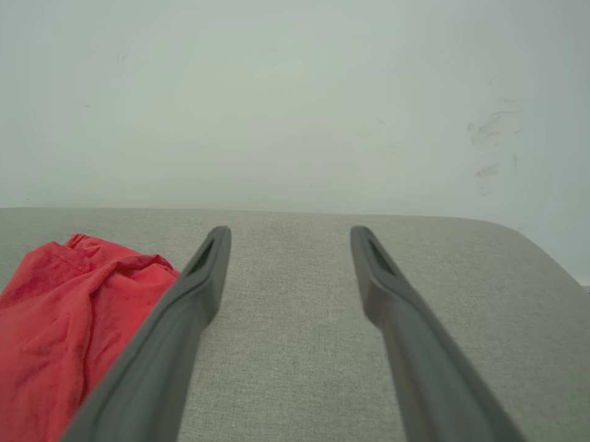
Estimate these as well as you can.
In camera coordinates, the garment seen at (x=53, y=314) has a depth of 9.1 inches.
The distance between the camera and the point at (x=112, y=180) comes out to 27.6 inches.
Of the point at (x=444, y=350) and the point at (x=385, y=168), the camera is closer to the point at (x=444, y=350).
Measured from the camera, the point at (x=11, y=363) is 7.3 inches away.
